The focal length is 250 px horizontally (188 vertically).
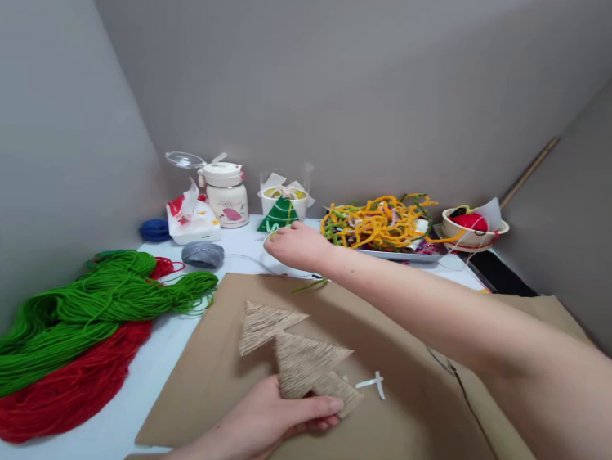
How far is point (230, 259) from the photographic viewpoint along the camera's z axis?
1.641 feet

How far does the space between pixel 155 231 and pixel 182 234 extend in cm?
5.1

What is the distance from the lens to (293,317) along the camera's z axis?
11.64 inches

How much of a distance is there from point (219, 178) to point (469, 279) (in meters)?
0.566

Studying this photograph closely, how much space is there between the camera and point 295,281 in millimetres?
445

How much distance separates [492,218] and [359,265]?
44.8 cm

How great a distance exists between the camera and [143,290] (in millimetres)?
337

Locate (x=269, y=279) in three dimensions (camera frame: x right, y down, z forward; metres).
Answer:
(-0.065, 0.118, 0.444)

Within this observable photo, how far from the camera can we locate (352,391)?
0.232m

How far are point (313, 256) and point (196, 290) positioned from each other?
0.215 metres

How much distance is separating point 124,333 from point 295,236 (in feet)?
0.903

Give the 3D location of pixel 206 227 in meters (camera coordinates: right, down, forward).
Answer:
(-0.202, -0.006, 0.528)

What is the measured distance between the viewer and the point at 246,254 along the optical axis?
1.690 feet

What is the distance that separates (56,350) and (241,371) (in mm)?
198

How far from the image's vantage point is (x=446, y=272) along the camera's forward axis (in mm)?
511

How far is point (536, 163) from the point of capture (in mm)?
531

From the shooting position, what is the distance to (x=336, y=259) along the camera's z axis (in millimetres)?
305

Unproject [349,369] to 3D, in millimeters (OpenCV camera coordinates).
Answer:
(57, 240, 305)
